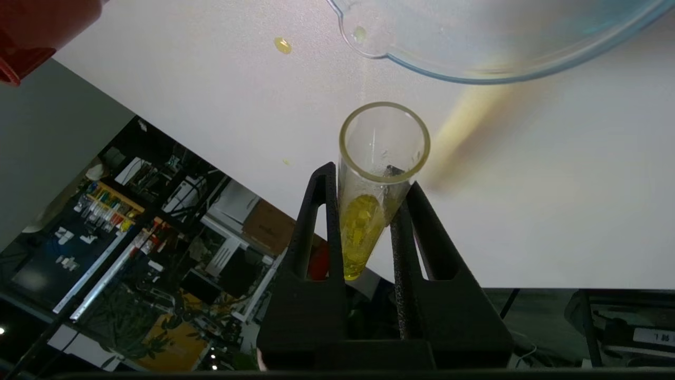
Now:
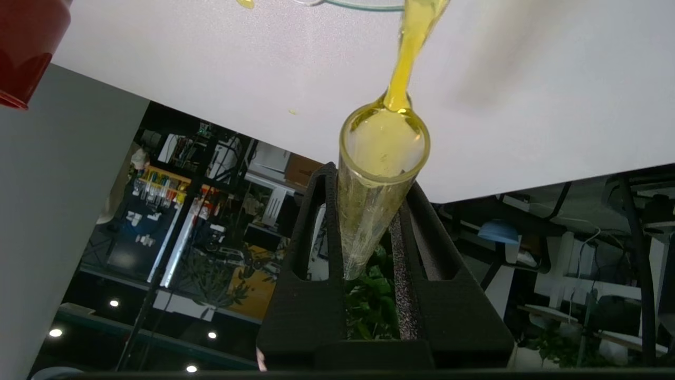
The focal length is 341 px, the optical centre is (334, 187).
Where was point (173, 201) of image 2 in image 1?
[116, 227]
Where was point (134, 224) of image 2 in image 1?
[61, 242]
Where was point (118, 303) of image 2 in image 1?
[5, 331]
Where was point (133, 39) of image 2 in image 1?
[150, 54]
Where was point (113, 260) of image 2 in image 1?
[19, 279]
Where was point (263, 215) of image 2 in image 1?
[209, 263]
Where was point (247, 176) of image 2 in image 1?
[203, 219]
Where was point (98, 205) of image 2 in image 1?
[34, 210]
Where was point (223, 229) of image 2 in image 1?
[162, 269]
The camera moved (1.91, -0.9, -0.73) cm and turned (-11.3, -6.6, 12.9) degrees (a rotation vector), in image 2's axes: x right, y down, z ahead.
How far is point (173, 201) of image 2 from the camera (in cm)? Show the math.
Same point in image 1: (116, 227)
Lens distortion: small
Without the rotation = (116, 227) rotated by (11.3, 6.6, -12.9) degrees = (176, 200)
Disparity in x = 176 - 173 = 3 px, too small to triangulate
Estimated depth ≈ 212.7 cm
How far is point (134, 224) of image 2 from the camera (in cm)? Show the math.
Same point in image 1: (61, 242)
Lens distortion: small
Without the rotation = (61, 242) rotated by (11.3, 6.6, -12.9) degrees = (136, 222)
Disparity in x = 136 - 134 = 2 px, too small to triangulate
Estimated depth ≈ 375.4 cm
